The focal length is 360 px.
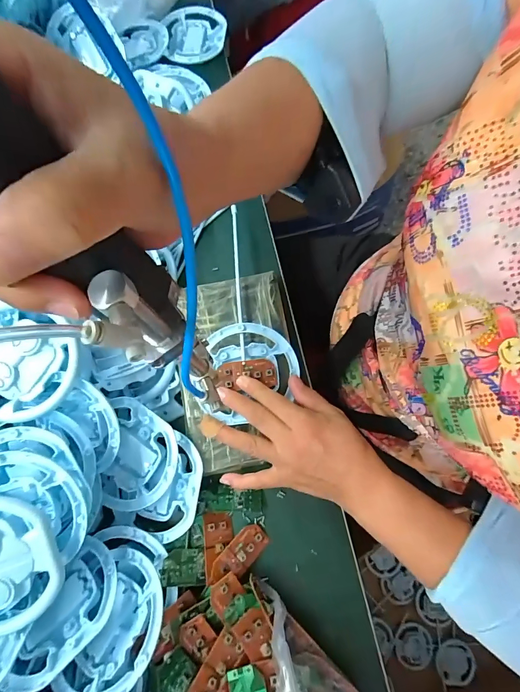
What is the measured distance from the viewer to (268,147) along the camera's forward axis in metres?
0.190

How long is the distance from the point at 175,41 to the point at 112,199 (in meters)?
0.594

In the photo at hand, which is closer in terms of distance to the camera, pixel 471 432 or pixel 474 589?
pixel 471 432

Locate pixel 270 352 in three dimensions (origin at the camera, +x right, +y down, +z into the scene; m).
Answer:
(0.010, 0.007, 0.366)

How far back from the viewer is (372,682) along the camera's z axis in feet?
1.069

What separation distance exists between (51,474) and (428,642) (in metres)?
1.106

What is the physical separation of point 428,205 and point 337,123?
0.247 ft

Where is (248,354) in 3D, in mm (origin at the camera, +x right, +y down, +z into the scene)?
(-12, 8, 373)

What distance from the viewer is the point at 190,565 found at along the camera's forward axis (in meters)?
0.329

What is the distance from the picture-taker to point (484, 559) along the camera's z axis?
0.266m

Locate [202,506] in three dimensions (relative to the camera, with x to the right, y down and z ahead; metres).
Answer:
(-0.057, 0.159, 0.351)

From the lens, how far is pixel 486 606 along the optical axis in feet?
0.846

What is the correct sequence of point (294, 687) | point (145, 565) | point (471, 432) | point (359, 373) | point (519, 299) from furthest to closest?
point (359, 373), point (145, 565), point (294, 687), point (471, 432), point (519, 299)

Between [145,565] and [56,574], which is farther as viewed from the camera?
[145,565]

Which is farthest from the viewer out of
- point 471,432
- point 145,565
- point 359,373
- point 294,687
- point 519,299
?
point 359,373

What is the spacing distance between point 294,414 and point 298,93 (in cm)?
23.7

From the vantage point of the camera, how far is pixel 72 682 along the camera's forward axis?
28.0 cm

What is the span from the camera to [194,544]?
0.347m

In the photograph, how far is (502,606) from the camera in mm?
252

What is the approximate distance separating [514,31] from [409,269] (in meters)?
0.130

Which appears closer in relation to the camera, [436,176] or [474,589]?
[436,176]

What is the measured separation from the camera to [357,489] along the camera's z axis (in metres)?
0.309

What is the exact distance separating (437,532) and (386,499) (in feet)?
0.142
